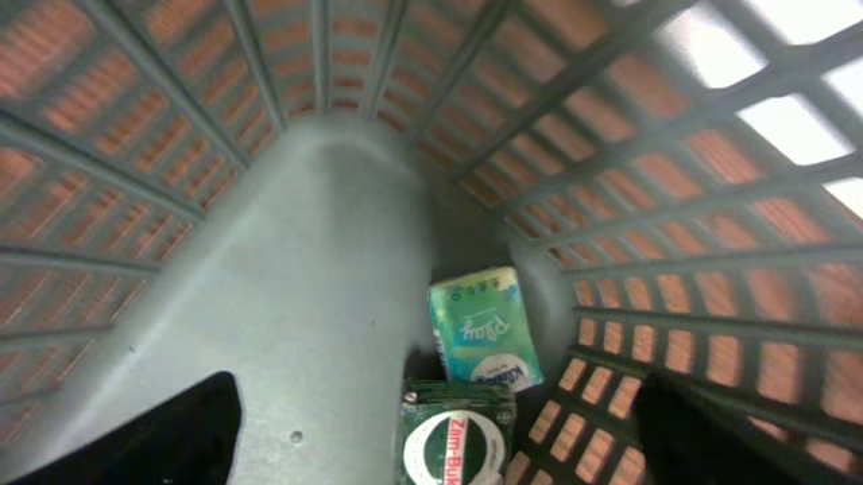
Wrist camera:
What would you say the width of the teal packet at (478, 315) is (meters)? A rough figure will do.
Maybe 0.05 m.
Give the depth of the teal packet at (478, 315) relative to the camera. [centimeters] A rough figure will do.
26 cm or so.
